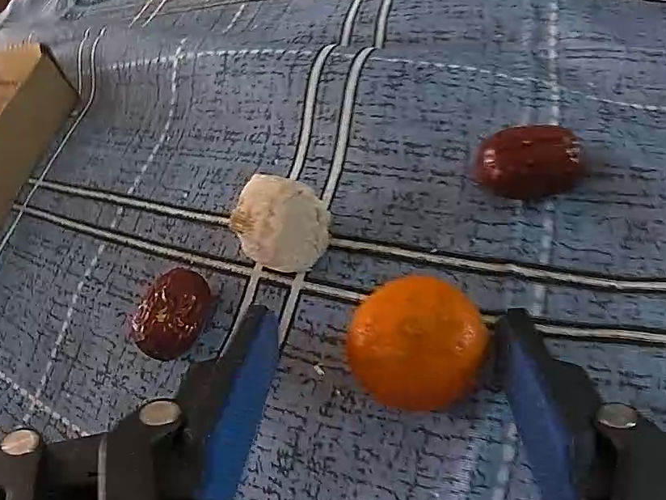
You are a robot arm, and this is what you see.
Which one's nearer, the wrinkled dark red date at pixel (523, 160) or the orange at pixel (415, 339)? orange
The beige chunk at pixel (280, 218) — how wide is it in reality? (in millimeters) 29
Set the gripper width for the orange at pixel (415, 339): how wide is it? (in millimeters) 32
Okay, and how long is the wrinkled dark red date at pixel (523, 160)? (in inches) 1.3
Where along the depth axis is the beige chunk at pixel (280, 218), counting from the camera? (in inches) 5.2
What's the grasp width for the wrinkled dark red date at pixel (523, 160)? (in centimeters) 2.2
